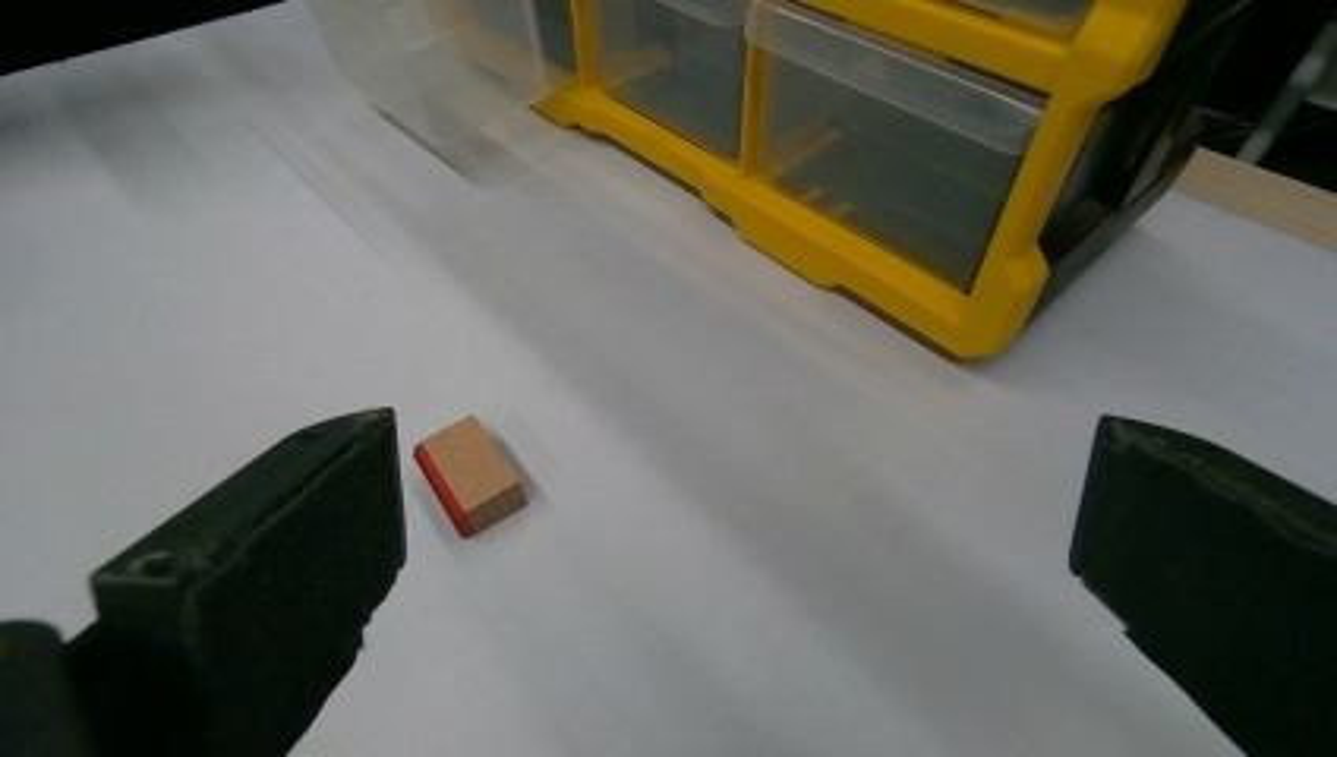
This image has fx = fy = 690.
In real life, the small wooden block is about 3.7cm long.
The small wooden block has a width of 2.4cm.
